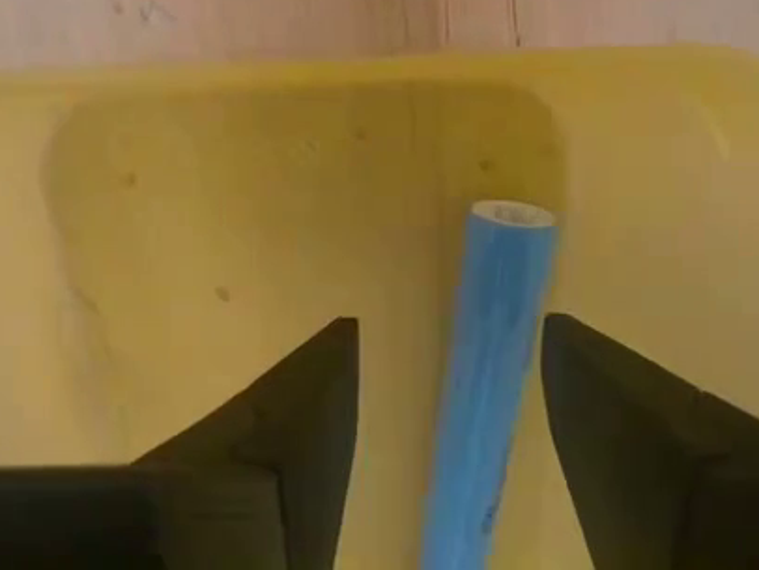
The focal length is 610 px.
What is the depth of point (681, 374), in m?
0.146
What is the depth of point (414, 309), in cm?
13.9
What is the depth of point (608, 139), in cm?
12.7
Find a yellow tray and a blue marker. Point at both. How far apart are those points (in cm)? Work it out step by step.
Yellow tray: at (178, 253), depth ≈ 13.3 cm
Blue marker: at (486, 346), depth ≈ 12.5 cm
Gap across the image ≈ 6.9 cm
Depth gap = 13.3 − 12.5 = 0.8 cm
Straight-line distance = √(gap across the image² + depth gap²) = √(6.9² + 0.8²) = 6.9 cm
